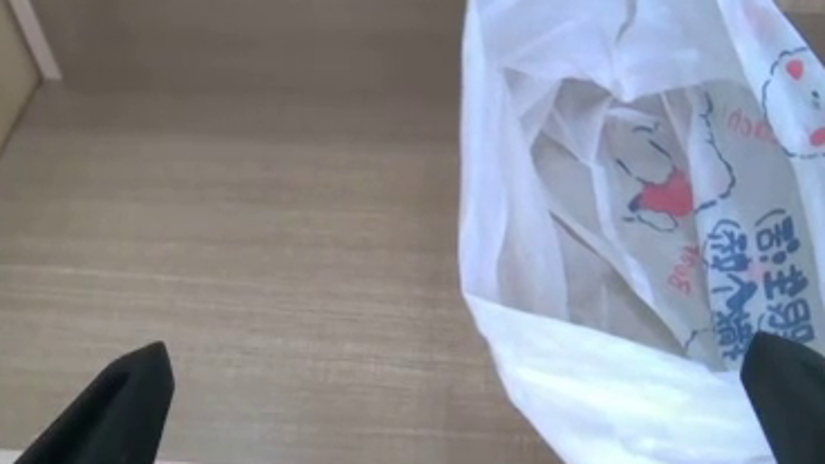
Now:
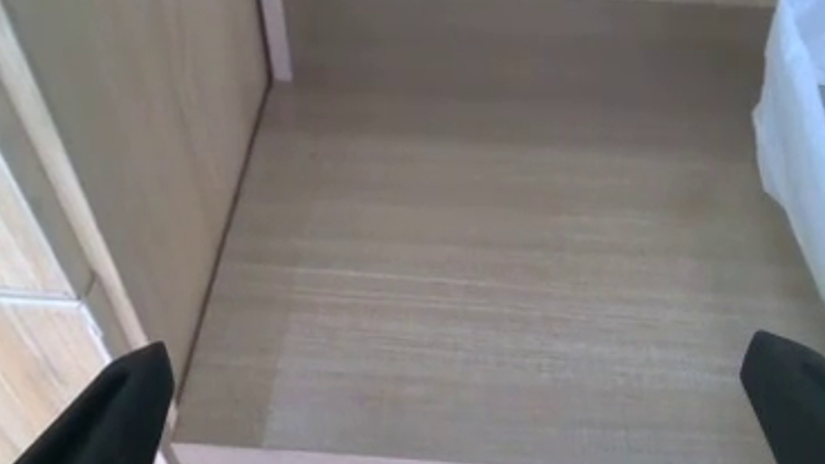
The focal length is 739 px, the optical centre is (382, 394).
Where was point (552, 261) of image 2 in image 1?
[273, 256]
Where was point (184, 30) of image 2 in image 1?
out of view
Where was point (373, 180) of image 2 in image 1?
[116, 177]
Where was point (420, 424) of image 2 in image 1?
hidden
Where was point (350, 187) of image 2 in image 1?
[92, 184]
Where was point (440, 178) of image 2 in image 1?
[184, 175]
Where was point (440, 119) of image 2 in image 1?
[202, 117]
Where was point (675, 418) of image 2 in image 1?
[352, 413]
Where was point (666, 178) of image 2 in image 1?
[414, 173]
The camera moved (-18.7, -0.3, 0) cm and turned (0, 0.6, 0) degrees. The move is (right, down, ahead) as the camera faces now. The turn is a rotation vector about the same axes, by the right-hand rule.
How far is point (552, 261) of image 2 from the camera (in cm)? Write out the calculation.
Match in image 1: (273, 256)
Lens distortion: small
With the camera's turn undone = (273, 256) rotated by (0, -0.6, 0) degrees = (265, 256)
Disparity in x = 265 - 552 = -287 px
Pixels from centre = 265 - 382 = -117 px
Depth = (focal length × move right - pixels from centre × move ahead) / disparity = (739 × (-18.7) - (-117) × 0) / (-287) = (-13819.3 - 0) / (-287) = -13819.3 / (-287) = 48.2 cm
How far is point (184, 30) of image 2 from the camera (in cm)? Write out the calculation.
Match in image 1: out of view, so can't triangulate
Estimated depth ≈ 38.7 cm
